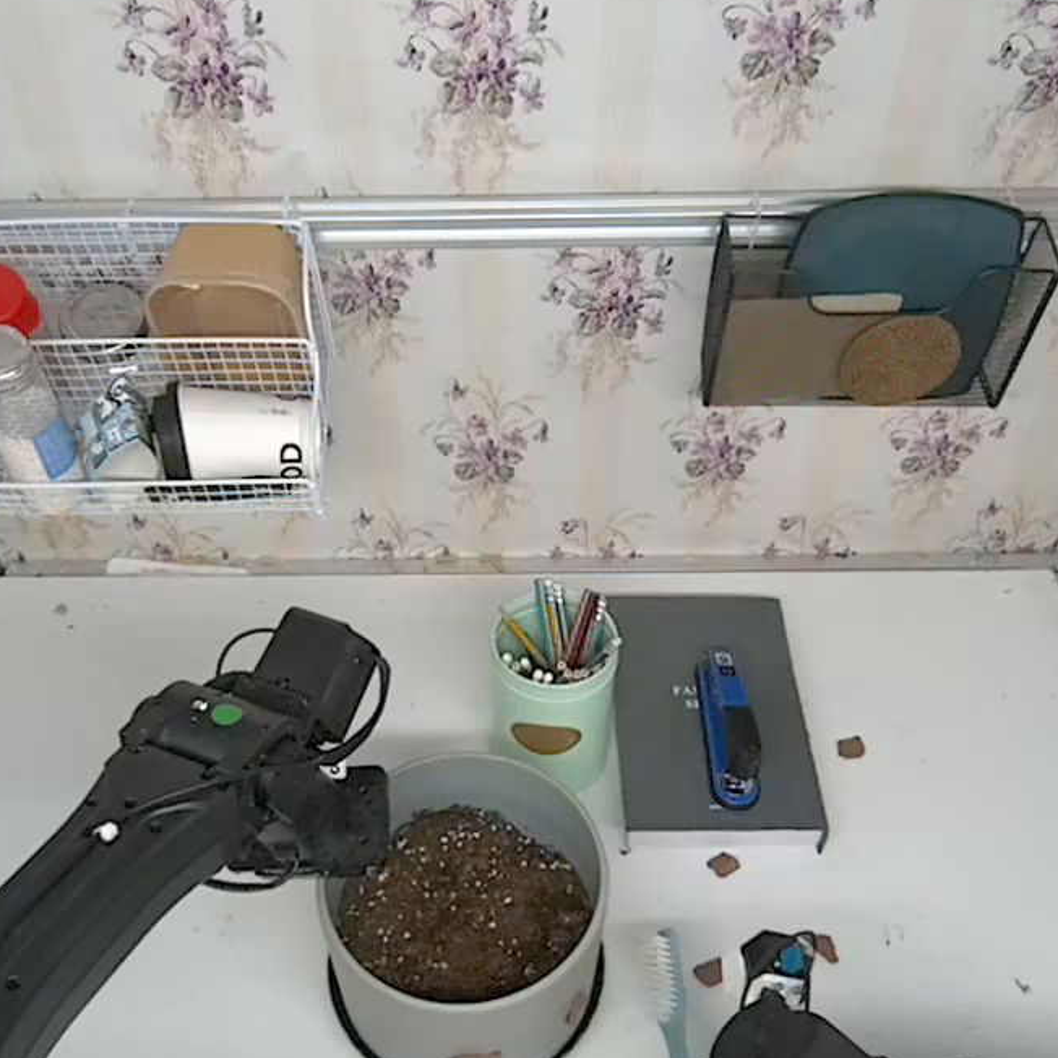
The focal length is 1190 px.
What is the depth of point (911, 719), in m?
1.10
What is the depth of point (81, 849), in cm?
51.4
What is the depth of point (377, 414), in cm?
113.4
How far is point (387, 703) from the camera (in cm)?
70.9
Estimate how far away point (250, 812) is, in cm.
58.4
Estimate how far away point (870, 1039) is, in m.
0.90
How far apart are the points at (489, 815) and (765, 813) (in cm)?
24.6
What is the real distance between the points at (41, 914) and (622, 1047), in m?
0.53
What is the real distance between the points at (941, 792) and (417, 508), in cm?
57.8
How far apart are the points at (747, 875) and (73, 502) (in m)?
0.64
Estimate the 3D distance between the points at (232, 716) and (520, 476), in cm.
65.7
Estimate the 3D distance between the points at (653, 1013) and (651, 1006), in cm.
0.5
